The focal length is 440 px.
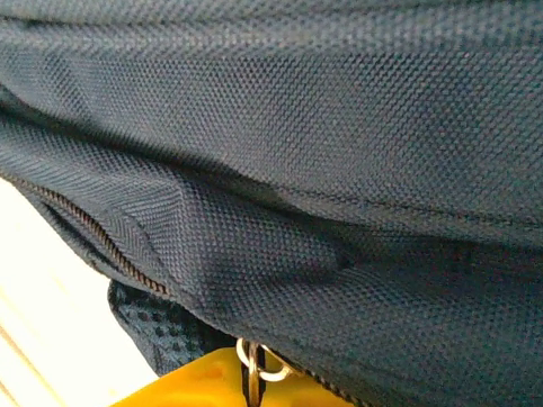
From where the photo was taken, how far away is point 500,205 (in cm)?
6.7

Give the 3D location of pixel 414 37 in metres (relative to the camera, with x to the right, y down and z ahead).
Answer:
(0.018, -0.022, 0.058)

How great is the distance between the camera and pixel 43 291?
0.201 meters

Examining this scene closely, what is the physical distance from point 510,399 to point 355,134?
0.144 ft

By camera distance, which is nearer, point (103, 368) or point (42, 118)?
point (42, 118)

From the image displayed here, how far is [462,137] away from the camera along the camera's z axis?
0.209ft

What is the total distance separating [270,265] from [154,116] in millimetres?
35

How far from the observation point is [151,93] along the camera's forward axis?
0.254 ft

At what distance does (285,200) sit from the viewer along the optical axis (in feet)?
0.271

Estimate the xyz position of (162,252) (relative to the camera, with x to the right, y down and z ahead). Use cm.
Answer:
(-2.1, 0.9, 8.4)

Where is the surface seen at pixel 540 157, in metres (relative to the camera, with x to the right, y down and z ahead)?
(0.037, -0.006, 0.062)

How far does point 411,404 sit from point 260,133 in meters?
0.049

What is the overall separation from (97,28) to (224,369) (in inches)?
2.54

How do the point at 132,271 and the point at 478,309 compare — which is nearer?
the point at 478,309

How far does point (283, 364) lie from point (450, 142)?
4.4cm

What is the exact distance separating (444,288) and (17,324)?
0.215 metres

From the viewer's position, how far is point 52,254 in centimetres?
19.5

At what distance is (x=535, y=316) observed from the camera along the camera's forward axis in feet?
0.213

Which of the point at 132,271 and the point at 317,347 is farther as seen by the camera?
the point at 132,271

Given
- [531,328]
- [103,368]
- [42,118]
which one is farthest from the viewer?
[103,368]

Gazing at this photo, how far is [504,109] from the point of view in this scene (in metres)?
0.060

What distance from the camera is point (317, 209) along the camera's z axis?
8.1cm

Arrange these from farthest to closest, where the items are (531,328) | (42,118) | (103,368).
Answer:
(103,368)
(42,118)
(531,328)
